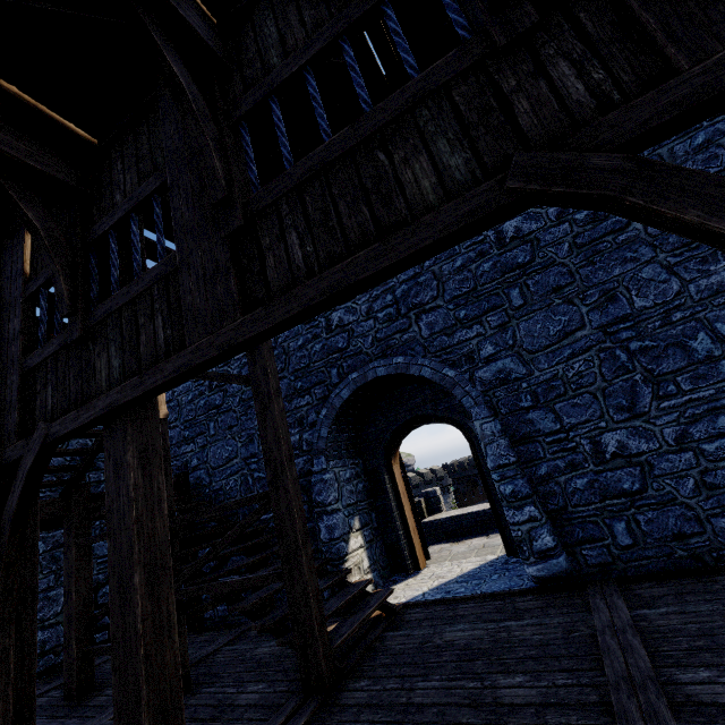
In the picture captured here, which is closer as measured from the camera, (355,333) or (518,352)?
(518,352)

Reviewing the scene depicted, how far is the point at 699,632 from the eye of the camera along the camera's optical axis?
3211 millimetres

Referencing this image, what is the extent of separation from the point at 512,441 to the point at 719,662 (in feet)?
9.63

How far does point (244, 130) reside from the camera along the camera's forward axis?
111 inches

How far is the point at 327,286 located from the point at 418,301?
464 cm

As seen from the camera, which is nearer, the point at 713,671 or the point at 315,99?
the point at 315,99

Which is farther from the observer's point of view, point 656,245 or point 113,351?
point 656,245

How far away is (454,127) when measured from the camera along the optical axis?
1967 millimetres

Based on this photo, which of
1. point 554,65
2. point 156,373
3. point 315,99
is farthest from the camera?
point 156,373

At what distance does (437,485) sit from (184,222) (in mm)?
55887

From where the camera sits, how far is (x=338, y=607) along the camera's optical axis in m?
4.90

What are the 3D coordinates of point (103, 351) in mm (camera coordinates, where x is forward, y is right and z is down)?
(3189, -2277, -95)

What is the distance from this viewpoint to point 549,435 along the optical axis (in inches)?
207

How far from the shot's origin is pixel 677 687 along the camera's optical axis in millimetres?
2672

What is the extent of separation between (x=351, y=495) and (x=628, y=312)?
18.1 ft

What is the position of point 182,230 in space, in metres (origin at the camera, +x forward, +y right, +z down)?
(2.87, -1.42, -1.05)

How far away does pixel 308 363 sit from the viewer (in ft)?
24.5

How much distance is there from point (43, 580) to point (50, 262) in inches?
316

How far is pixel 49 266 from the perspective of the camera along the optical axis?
11.2 feet

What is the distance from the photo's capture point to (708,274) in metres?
4.71

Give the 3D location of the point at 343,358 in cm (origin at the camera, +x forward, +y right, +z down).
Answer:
(709, -37, -8)

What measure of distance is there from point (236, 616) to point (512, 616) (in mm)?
5572

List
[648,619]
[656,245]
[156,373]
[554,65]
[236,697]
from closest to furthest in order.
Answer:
1. [554,65]
2. [156,373]
3. [648,619]
4. [236,697]
5. [656,245]
